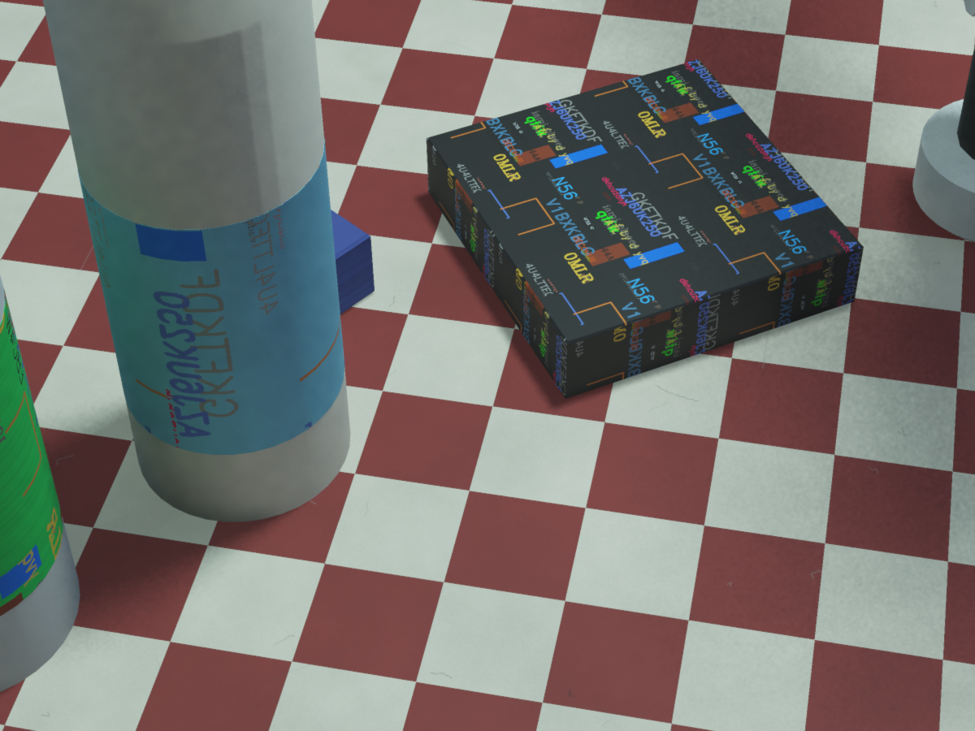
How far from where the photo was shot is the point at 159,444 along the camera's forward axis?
29.90 inches

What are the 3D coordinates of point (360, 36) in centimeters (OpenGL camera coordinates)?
(-6.5, 16.9, -100.6)

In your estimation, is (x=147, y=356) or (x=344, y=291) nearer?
(x=147, y=356)

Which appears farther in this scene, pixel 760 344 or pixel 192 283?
pixel 760 344

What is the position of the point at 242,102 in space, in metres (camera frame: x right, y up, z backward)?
(-0.080, 0.086, -0.638)

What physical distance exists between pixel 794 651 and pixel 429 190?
29.9cm

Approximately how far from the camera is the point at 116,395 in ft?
2.719

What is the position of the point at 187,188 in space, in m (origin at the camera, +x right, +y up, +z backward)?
(-0.101, 0.059, -0.656)

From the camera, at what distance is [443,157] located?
0.884m

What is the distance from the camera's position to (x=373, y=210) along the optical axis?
911mm

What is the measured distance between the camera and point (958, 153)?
0.881 m

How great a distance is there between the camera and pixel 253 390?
72.9cm

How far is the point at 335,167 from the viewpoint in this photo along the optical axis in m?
0.933

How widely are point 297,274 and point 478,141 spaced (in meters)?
0.209

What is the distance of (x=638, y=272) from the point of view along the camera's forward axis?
82.9 cm

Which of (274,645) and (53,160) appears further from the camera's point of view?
(53,160)

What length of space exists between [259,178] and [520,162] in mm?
239

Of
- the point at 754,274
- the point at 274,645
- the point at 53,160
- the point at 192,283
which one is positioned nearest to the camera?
the point at 192,283

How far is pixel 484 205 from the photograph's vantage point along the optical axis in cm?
86.1

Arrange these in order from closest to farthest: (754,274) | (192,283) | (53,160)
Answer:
(192,283)
(754,274)
(53,160)

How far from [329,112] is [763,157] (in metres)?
0.220

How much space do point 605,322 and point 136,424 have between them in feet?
0.640

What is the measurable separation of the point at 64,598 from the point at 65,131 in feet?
0.999
